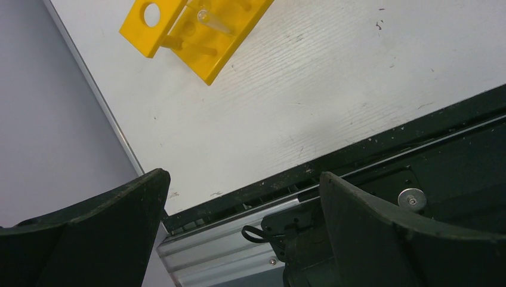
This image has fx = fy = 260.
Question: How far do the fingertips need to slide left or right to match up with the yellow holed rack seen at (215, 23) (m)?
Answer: 0.032 left

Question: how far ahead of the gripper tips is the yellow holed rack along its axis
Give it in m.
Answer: 0.165

